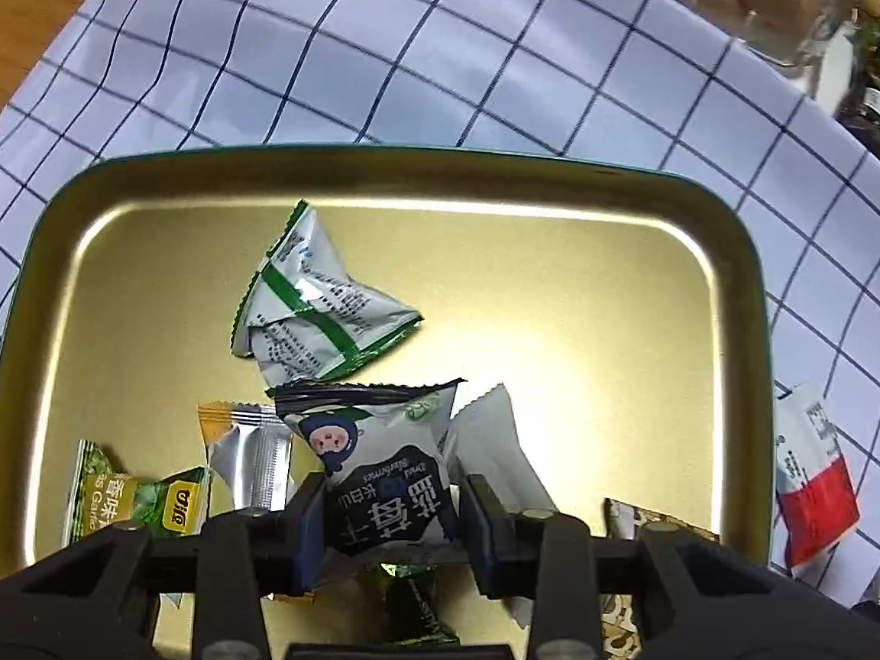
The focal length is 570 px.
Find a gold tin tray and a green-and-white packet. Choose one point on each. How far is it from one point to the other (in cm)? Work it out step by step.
Gold tin tray: at (609, 292), depth: about 22.3 cm
Green-and-white packet: at (308, 323), depth: about 20.2 cm
Difference in the image plane: about 12.0 cm
Depth difference = 22.3 - 20.2 = 2.1 cm
Distance = sqrt(difference in the image plane^2 + depth difference^2) = sqrt(12.0^2 + 2.1^2) = 12.2 cm
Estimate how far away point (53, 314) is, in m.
0.23
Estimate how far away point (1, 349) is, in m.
0.19
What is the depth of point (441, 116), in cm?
23.0
